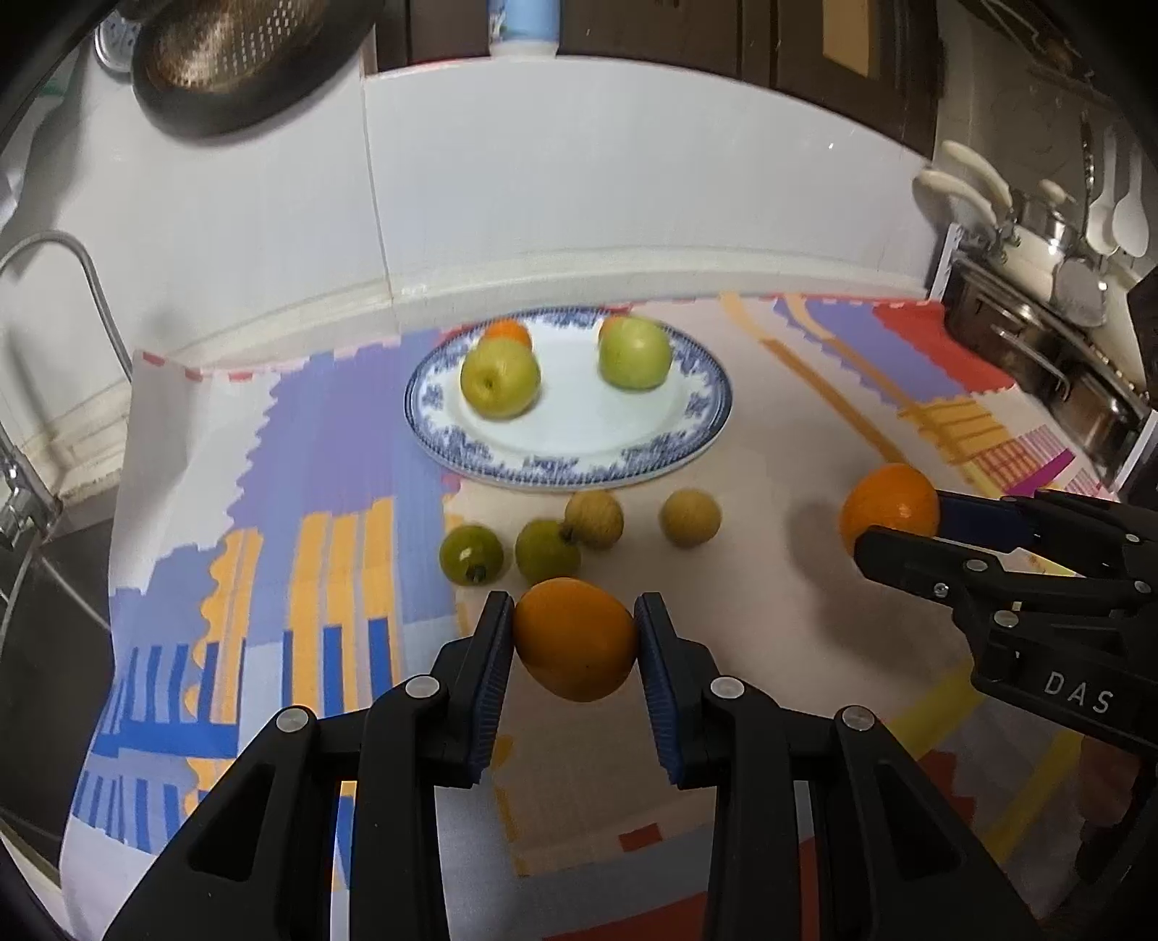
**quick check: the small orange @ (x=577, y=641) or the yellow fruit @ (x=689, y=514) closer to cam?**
the small orange

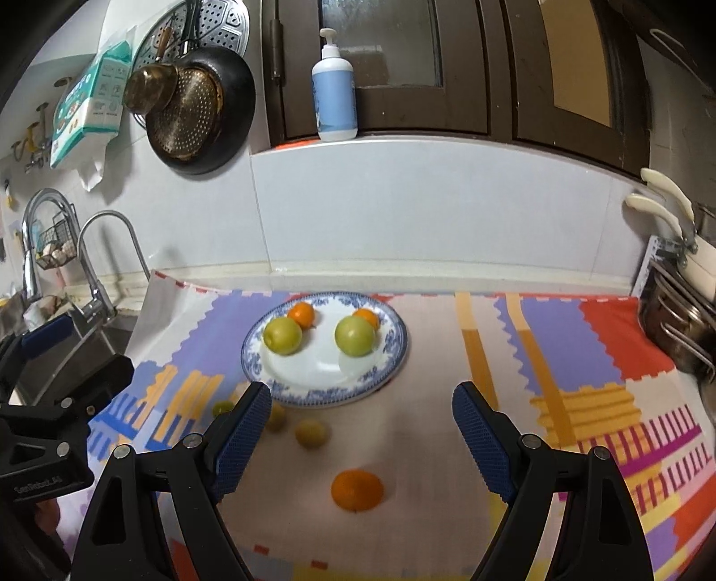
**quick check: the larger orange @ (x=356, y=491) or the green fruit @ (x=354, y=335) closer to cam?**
the larger orange

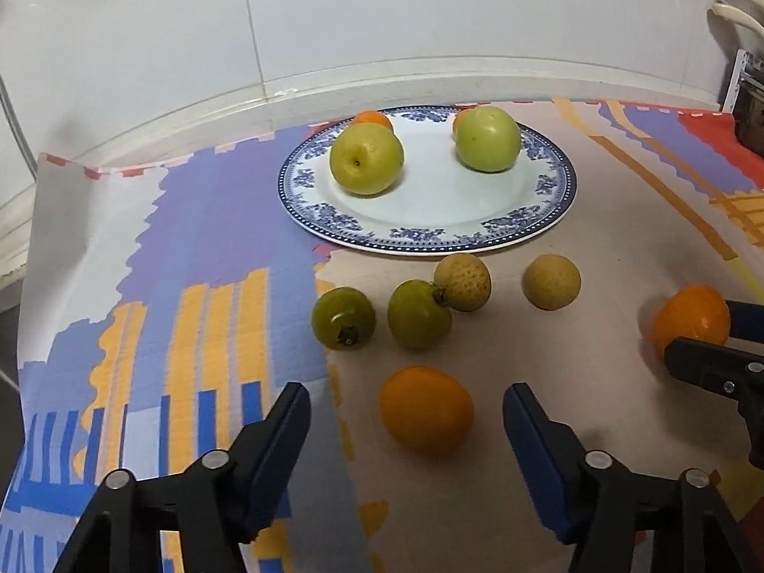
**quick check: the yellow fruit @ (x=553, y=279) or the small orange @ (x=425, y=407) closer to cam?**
the small orange

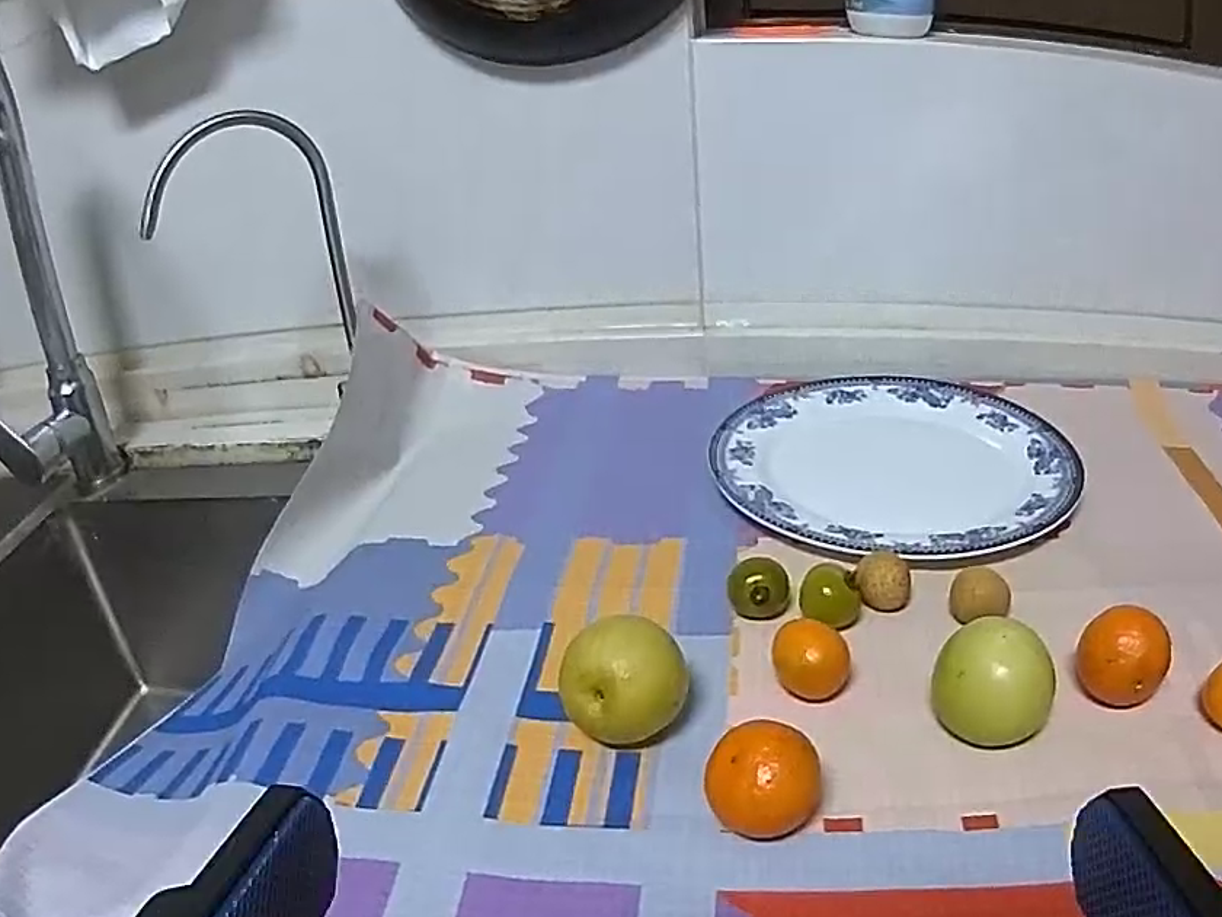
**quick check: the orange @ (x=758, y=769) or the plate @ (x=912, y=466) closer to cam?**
the orange

